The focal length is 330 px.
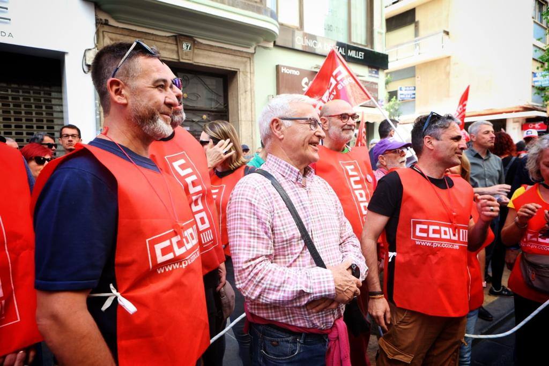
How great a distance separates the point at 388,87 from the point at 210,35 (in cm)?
2322

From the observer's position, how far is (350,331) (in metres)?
2.29

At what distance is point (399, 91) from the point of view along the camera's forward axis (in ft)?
81.5

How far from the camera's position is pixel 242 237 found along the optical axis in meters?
1.63

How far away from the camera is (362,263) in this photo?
188cm

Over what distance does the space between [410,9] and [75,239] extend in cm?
2884

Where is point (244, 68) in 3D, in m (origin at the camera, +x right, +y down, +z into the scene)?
(-0.70, -2.68, 7.86)

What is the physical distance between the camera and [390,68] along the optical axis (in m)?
25.6

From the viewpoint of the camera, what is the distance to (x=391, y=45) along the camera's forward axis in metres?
26.1

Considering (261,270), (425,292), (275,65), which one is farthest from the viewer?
(275,65)

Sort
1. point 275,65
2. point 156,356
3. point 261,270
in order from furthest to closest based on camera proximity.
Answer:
point 275,65 > point 261,270 > point 156,356

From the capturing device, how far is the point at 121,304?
1.21 metres

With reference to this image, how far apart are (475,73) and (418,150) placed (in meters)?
23.3

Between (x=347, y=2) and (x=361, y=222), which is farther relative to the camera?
(x=347, y=2)

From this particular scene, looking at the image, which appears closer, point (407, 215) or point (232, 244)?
point (232, 244)

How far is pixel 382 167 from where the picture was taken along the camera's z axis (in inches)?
152

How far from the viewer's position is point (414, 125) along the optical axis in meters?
2.71

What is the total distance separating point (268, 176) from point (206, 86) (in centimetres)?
675

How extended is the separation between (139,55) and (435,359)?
2.66m

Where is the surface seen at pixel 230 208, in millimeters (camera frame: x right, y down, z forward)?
(-231, 132, 1749)

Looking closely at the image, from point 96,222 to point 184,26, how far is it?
6.62 meters

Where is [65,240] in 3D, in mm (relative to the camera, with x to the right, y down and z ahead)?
(-689, 191, 1103)

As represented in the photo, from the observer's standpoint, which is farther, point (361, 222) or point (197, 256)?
point (361, 222)
